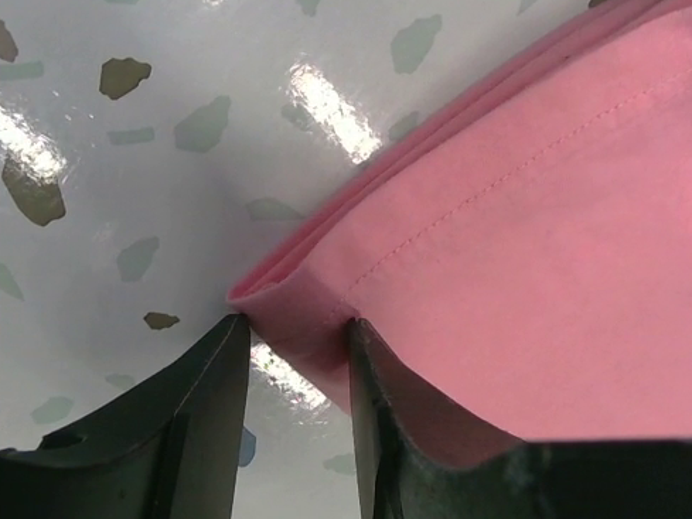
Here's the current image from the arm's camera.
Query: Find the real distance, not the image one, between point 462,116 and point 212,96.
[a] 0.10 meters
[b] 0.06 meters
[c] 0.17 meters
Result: [b] 0.06 meters
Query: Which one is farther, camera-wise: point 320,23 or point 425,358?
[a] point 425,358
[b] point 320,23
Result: [a] point 425,358
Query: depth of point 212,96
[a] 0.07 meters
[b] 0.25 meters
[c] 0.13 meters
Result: [c] 0.13 meters
